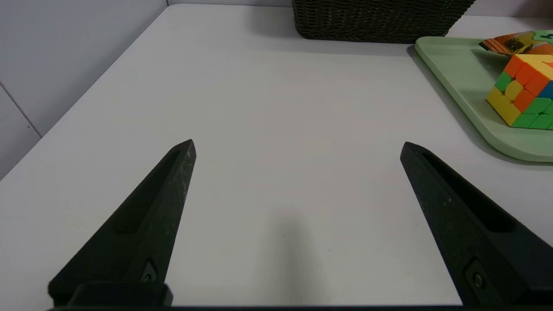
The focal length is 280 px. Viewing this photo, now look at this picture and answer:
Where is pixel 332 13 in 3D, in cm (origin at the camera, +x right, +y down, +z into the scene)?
(8.2, -20.9, 40.1)

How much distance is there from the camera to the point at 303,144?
26.5 cm

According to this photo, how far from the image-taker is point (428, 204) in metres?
0.103

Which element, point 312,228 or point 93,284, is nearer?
point 93,284

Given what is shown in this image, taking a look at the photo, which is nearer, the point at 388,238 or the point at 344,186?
the point at 388,238

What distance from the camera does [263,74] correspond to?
0.357m

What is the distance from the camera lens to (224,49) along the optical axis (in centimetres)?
41.1

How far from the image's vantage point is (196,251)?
0.186 m

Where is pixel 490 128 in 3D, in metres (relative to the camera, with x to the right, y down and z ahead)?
(0.222, -0.030, 0.286)

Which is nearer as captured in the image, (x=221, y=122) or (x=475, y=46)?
(x=221, y=122)

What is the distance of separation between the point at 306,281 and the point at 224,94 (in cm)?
22.7

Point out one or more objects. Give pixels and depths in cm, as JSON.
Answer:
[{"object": "cube", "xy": [522, 90], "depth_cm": 27.5}]

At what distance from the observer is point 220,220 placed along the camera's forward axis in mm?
203

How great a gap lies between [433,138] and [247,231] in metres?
0.207

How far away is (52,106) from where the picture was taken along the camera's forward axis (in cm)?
28.9

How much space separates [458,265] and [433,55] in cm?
41.1

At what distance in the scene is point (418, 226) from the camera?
0.667 feet

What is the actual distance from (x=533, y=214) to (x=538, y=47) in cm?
26.2
